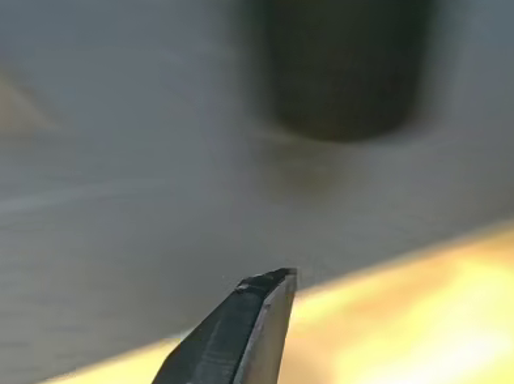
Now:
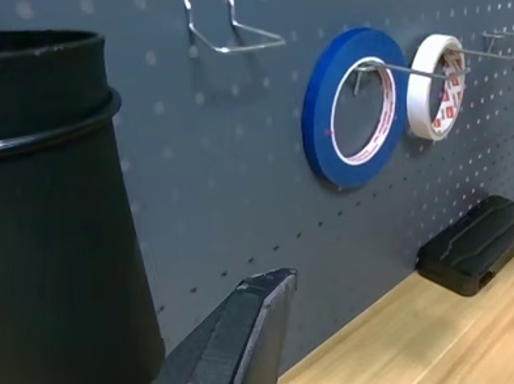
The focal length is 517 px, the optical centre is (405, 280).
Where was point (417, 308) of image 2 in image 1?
out of view
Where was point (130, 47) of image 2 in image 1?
out of view
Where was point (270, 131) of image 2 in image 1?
out of view
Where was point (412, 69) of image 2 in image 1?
out of view
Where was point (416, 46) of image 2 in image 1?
out of view
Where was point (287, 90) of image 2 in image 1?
out of view
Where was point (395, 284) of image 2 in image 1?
out of view
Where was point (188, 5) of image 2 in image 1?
out of view
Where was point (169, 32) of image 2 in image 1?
out of view
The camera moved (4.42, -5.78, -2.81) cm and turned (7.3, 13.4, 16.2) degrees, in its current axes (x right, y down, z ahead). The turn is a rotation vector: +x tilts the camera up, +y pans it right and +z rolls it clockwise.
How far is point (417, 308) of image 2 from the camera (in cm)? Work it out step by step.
Same point in image 1: out of view, so can't triangulate
Depth by eye ≈ 56.2 cm
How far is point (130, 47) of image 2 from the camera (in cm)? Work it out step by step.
Same point in image 1: out of view, so can't triangulate
Depth by eye ≈ 24.6 cm
